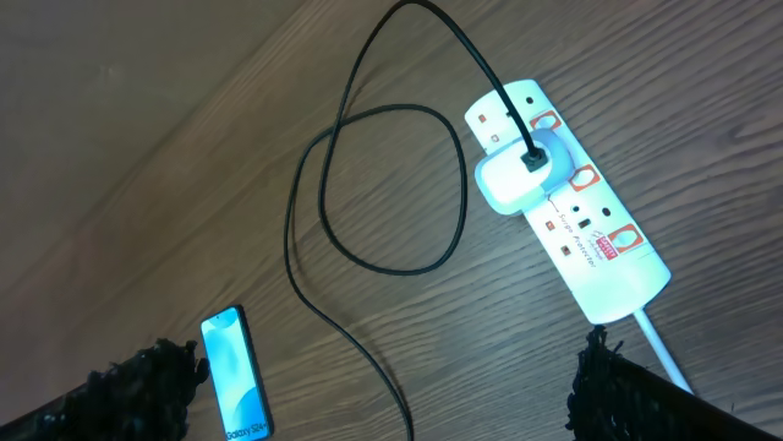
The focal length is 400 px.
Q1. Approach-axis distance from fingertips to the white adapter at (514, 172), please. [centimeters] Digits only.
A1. 21.3

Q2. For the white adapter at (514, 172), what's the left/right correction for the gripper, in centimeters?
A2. right by 9.3

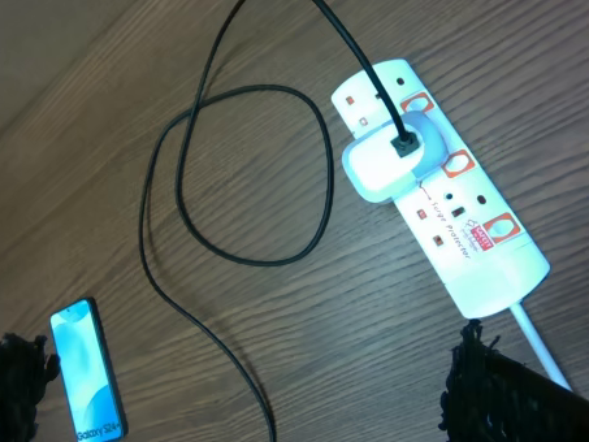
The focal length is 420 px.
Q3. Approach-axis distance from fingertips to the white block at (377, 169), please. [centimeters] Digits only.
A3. 21.1

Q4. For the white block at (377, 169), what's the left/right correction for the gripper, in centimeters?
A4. right by 8.9

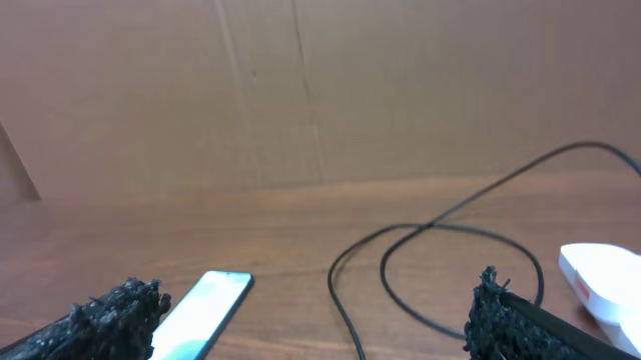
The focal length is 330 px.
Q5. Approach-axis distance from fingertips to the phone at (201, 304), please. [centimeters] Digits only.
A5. 21.5

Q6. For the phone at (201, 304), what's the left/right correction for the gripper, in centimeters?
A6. left by 13.9

